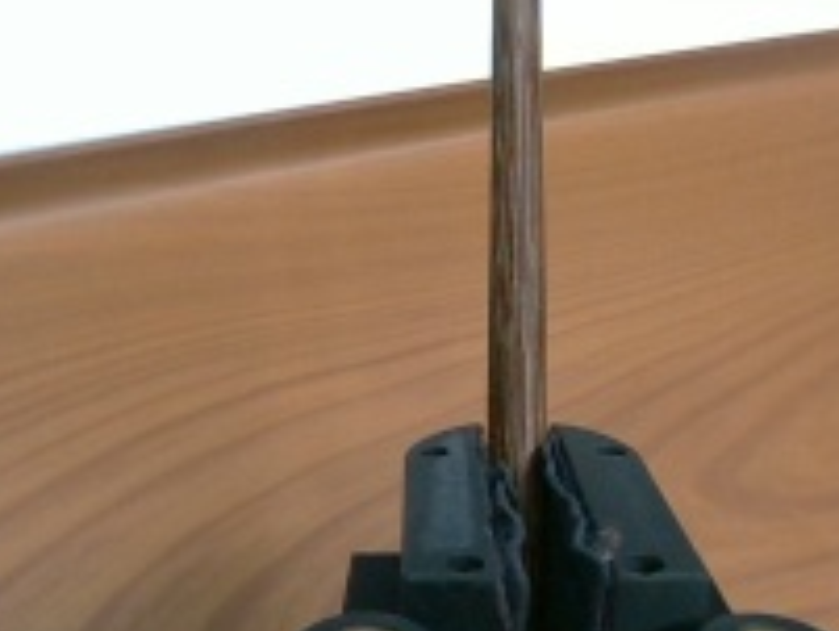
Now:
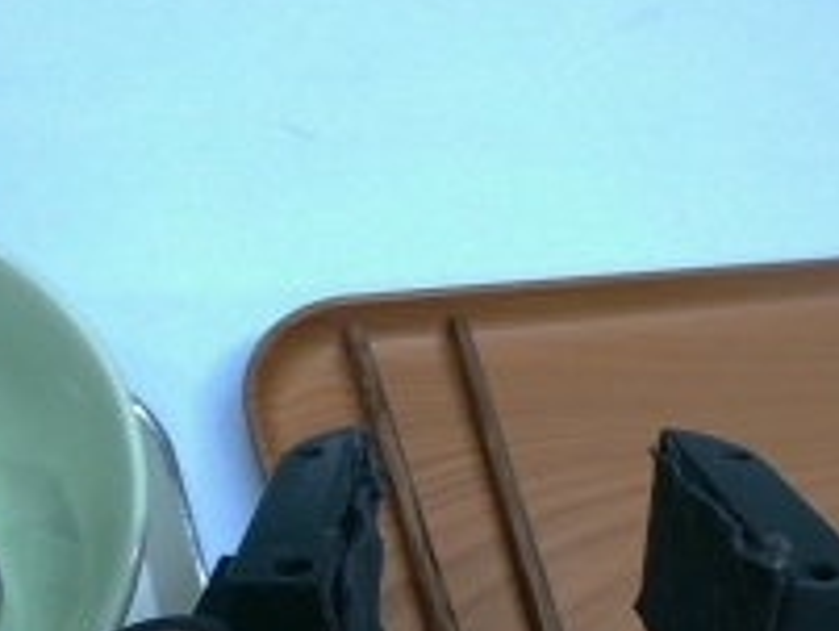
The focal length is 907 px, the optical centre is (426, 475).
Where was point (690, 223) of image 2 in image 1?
[372, 49]
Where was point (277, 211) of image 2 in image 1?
out of view
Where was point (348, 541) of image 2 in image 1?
on the gripper
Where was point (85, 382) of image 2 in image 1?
out of view
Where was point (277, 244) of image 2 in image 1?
out of view
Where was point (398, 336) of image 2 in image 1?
out of view
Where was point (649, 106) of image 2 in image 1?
out of view
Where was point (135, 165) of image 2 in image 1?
out of view
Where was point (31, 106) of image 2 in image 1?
out of view
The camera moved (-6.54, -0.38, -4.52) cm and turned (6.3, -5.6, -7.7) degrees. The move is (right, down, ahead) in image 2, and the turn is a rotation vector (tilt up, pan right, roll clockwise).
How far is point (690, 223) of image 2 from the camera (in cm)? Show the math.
Same point in image 1: (372, 49)
Lens distortion: small
Corrected for the turn = (372, 49) rotated by (-6.3, 5.6, 7.7) degrees = (510, 167)
Parallax in x = 510 - 690 = -180 px
Pixels from centre = 510 - 426 = 84 px
Depth = (focal length * move right - pixels from centre * move ahead) / parallax = (907 * (-6.54) - 84 * (-4.52)) / (-180) = (-5931.78 - (-379.68)) / (-180) = -5552.1 / (-180) = 30.8 cm
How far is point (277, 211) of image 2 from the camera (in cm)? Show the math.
Same point in image 1: out of view, so can't triangulate
Depth by eye ~ 25.8 cm
